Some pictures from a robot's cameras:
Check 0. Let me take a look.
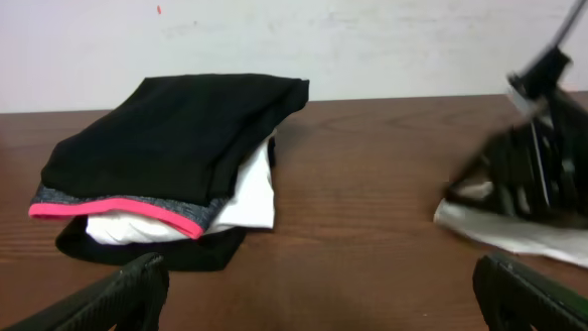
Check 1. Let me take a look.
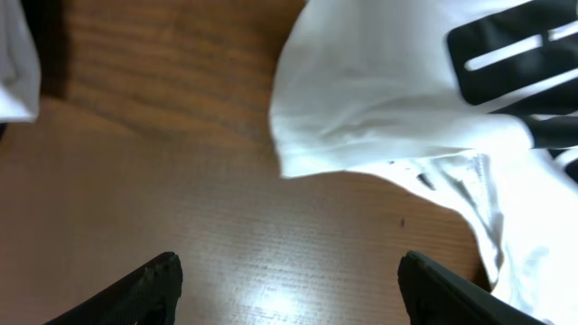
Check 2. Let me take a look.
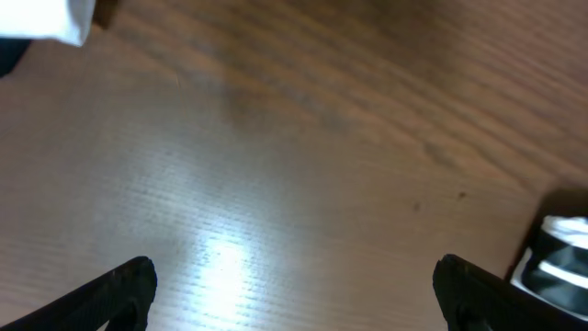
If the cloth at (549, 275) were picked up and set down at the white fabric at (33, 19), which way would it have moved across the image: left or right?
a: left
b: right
a
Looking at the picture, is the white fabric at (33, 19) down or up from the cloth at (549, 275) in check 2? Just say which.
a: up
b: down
a
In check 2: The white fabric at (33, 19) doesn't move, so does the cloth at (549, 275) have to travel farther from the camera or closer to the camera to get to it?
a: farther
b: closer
b
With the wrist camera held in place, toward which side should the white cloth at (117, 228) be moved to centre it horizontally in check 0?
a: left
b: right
b
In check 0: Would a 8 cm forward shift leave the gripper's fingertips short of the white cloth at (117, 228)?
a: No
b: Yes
b
